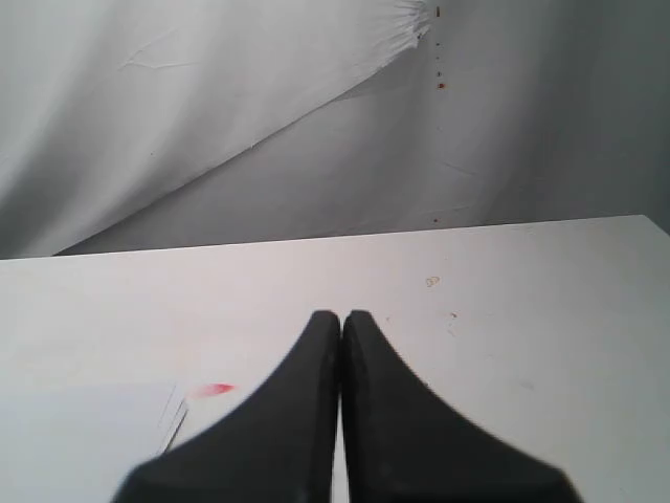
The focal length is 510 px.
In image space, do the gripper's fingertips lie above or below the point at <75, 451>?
above

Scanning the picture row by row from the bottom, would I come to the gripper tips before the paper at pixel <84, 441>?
no

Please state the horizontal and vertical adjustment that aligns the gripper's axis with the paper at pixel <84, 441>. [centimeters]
18.7 left / 21.2 down

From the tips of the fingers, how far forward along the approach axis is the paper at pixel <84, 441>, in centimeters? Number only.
21.2

